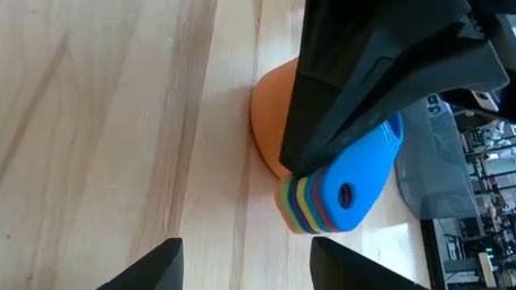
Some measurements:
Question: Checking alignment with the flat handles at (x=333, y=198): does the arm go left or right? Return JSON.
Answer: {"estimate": "right"}

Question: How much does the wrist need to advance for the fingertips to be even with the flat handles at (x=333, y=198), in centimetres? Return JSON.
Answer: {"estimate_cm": 3.0}

